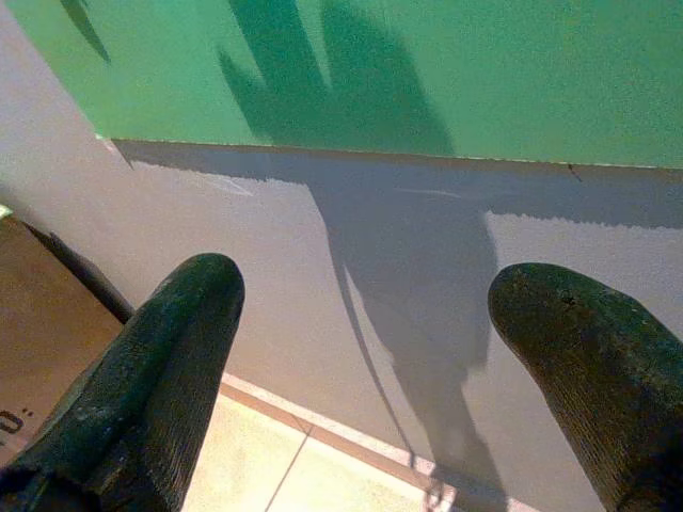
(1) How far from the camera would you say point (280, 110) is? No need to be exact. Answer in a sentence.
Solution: From the viewpoint of this photo, point (280, 110) is 22 centimetres away.
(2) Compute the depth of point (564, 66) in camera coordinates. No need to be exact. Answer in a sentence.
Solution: The estimated depth of point (564, 66) from the camera is 14 centimetres.
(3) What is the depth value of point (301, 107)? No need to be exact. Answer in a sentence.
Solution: Relative to the camera, point (301, 107) sits at a depth of 22 centimetres.
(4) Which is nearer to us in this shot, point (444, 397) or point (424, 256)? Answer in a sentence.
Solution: Looking at point (444, 397) and point (424, 256), the camera sits closer to point (424, 256).
